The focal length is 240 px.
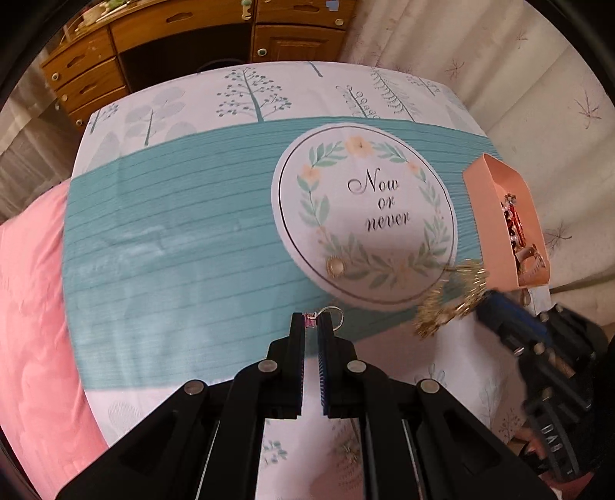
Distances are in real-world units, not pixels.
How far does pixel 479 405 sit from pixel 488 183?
0.27m

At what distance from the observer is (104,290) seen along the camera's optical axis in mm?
151

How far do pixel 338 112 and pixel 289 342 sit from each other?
0.26m

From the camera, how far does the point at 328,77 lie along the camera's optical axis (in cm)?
25.9

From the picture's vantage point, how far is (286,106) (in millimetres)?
229

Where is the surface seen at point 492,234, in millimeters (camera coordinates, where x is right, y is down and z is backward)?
(219, -31, -213)

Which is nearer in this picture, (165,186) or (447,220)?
(165,186)

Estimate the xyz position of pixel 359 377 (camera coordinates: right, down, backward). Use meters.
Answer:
(0.019, 0.040, -0.074)

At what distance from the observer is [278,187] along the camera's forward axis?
0.20 meters

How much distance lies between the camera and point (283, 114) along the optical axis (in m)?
0.23

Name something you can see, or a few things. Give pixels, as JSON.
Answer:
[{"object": "small silver hoop earring", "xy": [333, 314]}, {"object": "pink quilt", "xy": [31, 308]}, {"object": "necklace", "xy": [454, 298]}]

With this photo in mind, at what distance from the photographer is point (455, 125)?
29.3 centimetres

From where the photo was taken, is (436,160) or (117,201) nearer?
(117,201)

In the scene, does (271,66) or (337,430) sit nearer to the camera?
(337,430)

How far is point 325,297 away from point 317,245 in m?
0.04

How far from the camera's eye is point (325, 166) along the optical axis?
216mm

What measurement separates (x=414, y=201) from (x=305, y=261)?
0.14 meters

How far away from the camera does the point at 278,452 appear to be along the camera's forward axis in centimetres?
14.7
